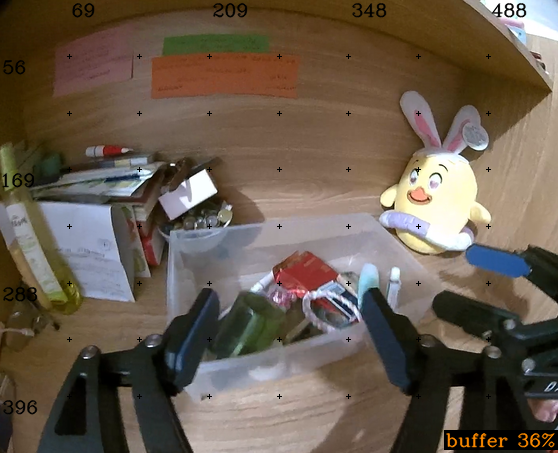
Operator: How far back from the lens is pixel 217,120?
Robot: ~31.2 centimeters
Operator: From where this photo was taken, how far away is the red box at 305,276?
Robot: ~27.0 centimeters
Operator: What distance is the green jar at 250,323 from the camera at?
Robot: ~16.0 centimeters
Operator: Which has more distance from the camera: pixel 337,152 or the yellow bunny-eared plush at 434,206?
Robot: pixel 337,152
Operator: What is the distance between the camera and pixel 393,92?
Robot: ~33.1 centimeters
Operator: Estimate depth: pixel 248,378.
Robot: ~17.1 centimeters
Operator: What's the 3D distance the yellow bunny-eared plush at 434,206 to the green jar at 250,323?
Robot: ~30.9 centimeters
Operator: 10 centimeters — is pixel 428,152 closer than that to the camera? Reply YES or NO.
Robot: NO
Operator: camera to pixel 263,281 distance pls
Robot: ~28.5 centimeters
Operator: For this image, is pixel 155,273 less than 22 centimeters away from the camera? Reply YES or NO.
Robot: NO
